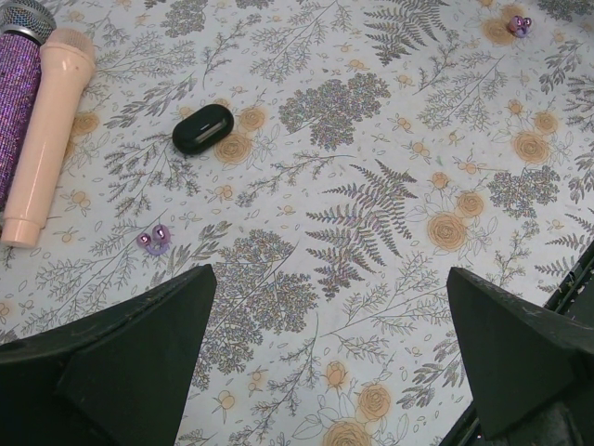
> Gust hitting the black oval pod on its centre-facing side: would it move right or left in the photo?
Left
> Laying a cloth over one half of the frame, left or right, which half leaves the purple glitter microphone near (0, 116) covered?
Left
> Suppose a detector swapped the horizontal pixel positions of the black oval pod and the purple glitter microphone near (0, 116), with x growing rightward. Would the x-value it gives the purple glitter microphone near (0, 116) be too small or too large?
Too large
> On a centred gripper, which side is a bumper pad against the pink microphone near (46, 135) least needed, left or right?
Right
